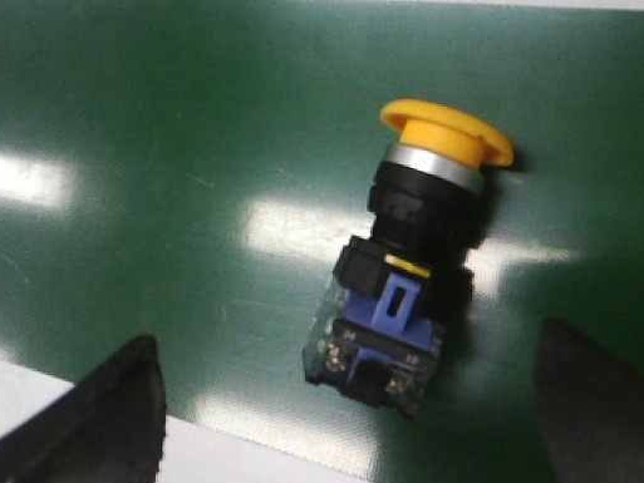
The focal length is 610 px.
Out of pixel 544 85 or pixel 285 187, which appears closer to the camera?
pixel 544 85

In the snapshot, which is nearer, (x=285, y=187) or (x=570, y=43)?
(x=570, y=43)

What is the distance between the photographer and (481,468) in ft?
0.54

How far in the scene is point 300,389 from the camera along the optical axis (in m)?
0.18

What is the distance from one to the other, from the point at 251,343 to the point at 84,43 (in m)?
0.12

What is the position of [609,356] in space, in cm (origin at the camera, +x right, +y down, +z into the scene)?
(4.6, 1.8, 9.8)

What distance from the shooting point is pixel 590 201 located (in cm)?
15.8

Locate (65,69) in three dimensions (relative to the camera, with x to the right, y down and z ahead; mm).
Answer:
(-91, -61, 222)

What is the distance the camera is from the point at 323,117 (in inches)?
7.33

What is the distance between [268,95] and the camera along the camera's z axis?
0.634 feet

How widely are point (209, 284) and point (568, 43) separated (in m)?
0.13

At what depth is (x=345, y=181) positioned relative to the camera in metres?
0.18

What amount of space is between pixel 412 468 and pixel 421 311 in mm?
54

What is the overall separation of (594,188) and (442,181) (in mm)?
46

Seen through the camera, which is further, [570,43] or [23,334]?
[23,334]

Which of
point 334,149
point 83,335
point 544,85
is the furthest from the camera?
point 83,335

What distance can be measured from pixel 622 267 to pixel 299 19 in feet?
0.39

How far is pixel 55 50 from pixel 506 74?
0.522ft

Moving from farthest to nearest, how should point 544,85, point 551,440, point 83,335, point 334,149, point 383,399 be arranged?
point 83,335 > point 334,149 > point 544,85 > point 383,399 > point 551,440

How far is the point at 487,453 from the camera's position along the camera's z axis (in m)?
0.16

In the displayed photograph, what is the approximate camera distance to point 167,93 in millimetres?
206

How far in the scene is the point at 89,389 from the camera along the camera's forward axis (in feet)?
0.31

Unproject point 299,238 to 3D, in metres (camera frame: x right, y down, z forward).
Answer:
(-0.007, -0.001, 0.187)
